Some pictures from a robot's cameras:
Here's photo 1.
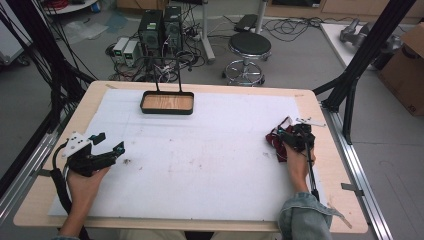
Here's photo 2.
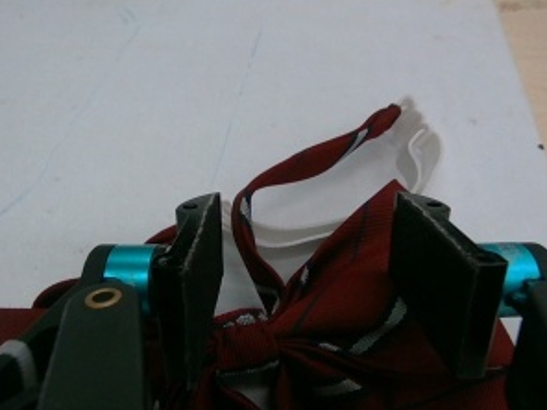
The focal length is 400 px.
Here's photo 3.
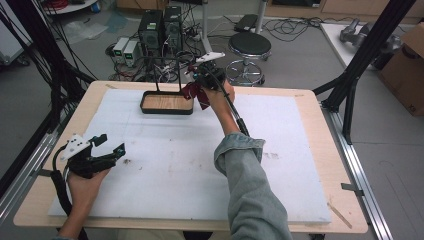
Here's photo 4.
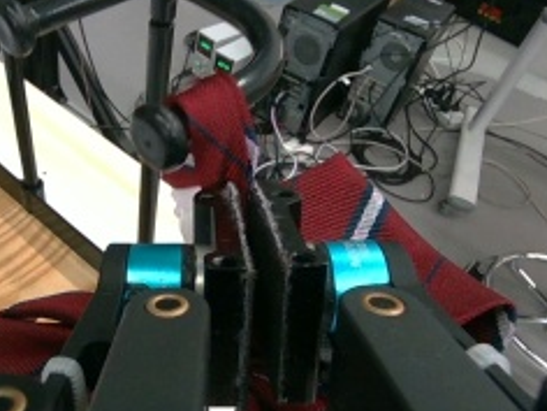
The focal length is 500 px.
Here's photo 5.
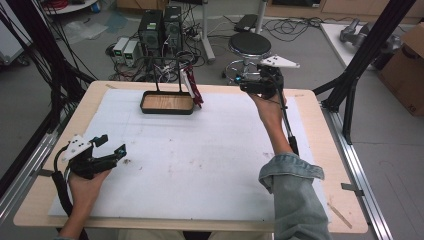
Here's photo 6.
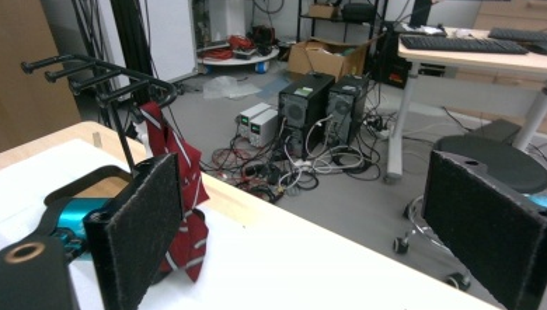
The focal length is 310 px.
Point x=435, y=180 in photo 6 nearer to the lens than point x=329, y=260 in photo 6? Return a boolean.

True

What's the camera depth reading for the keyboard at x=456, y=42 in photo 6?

That's 123.7cm.

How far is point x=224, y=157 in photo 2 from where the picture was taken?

I'd estimate 16.9cm.

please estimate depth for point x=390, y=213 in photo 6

Looks like 135.4cm.

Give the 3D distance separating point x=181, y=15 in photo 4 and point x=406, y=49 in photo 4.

About 99.1cm.

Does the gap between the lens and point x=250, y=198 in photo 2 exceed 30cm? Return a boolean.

False

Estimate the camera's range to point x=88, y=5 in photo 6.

116.7cm from the camera.

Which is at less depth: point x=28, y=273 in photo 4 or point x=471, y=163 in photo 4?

Point x=28, y=273 in photo 4.

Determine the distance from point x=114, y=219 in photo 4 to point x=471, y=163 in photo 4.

~142.4cm

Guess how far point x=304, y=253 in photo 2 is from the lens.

Estimated at 12.3cm.

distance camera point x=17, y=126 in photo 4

23.7cm, roughly.

